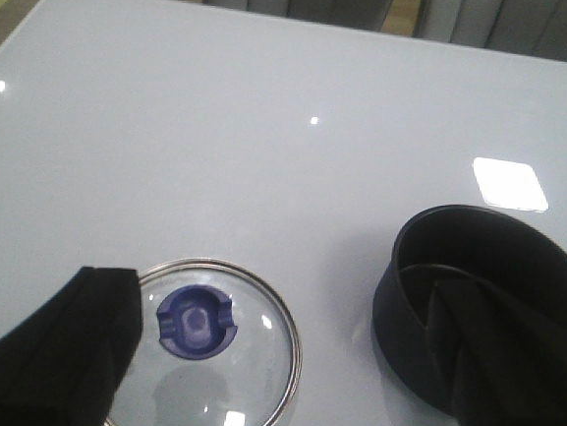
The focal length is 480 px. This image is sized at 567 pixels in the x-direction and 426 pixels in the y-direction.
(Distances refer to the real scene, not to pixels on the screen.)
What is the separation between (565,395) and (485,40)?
4.748ft

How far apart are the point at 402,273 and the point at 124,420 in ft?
0.899

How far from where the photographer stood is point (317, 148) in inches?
23.56

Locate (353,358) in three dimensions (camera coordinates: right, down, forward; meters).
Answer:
(0.060, 0.124, 0.419)

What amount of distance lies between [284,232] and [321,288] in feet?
0.241

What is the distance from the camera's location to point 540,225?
0.568 metres

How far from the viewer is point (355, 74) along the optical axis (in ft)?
2.392

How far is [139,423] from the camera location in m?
0.360

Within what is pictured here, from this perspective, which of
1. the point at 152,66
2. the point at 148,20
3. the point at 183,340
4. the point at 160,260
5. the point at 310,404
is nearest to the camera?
the point at 183,340

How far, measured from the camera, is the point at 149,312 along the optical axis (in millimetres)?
419

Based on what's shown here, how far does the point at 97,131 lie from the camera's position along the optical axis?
21.97 inches

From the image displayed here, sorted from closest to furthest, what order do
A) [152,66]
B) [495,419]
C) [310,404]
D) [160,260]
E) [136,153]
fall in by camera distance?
[495,419]
[310,404]
[160,260]
[136,153]
[152,66]

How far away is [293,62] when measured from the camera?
0.725 metres

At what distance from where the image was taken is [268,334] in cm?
42.2

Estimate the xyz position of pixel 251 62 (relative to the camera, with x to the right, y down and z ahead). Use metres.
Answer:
(-0.048, -0.222, 0.706)

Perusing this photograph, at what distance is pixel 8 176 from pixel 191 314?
0.880 feet

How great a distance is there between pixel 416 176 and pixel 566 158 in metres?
0.242

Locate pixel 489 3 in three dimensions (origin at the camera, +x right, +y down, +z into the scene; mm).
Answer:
(537, -545, 1239)

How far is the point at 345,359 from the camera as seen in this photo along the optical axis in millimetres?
417

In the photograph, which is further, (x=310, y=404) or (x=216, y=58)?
(x=216, y=58)

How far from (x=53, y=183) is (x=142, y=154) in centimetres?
9.6

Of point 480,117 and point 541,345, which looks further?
point 480,117

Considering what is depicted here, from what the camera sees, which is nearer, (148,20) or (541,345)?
(541,345)
